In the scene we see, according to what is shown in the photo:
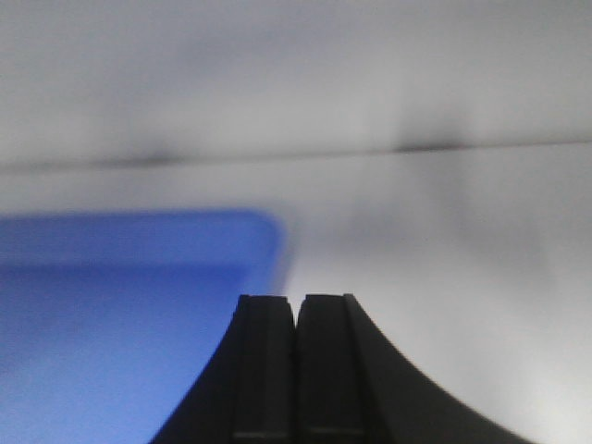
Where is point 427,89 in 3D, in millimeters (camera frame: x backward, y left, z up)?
(-377, -108, 96)

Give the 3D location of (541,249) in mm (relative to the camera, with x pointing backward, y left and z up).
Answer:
(-288, -153, -27)

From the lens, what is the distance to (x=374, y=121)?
0.404 metres

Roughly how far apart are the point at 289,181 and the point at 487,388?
23.0 cm

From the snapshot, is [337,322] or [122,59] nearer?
[337,322]

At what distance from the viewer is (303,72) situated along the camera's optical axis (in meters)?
0.391

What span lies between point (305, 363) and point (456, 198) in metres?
0.282

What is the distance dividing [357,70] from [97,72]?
0.799 feet

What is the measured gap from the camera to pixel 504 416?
210 millimetres

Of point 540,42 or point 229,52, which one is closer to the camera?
point 540,42

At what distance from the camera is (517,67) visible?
1.162ft

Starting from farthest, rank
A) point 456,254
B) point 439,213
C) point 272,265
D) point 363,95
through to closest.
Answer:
point 363,95
point 439,213
point 456,254
point 272,265

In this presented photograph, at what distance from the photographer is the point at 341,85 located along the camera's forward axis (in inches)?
15.37

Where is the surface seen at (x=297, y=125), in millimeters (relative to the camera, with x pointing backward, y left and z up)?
(-422, -1, 75)

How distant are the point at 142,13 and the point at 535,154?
1.134ft

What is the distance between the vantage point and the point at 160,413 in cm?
23.4

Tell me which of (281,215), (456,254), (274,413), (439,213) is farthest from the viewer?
(281,215)

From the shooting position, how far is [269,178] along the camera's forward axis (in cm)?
40.7

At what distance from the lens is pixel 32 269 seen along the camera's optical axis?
1.141 feet

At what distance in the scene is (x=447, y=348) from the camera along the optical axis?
243 mm

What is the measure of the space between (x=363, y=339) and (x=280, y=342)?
1.7 cm

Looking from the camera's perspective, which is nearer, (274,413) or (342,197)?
(274,413)

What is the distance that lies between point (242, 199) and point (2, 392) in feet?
0.679
